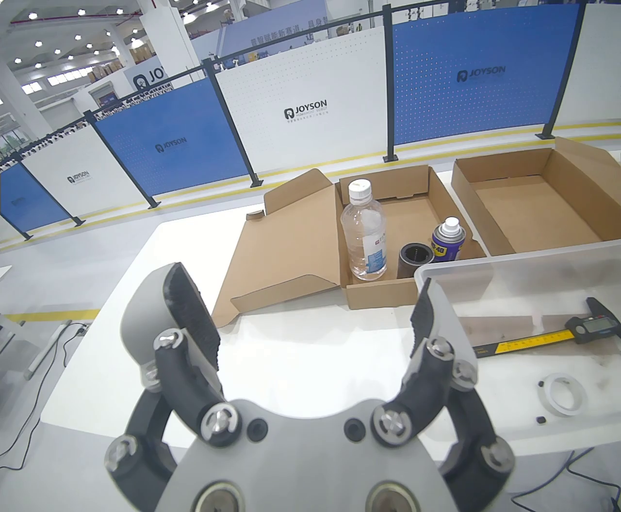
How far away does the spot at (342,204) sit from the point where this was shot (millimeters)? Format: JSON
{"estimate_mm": 581}
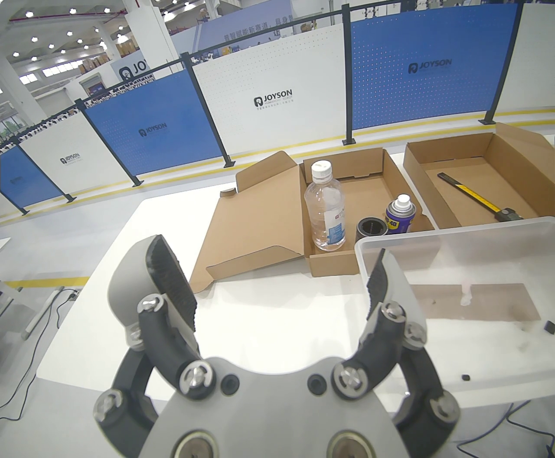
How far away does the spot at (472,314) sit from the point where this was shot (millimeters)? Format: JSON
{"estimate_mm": 293}
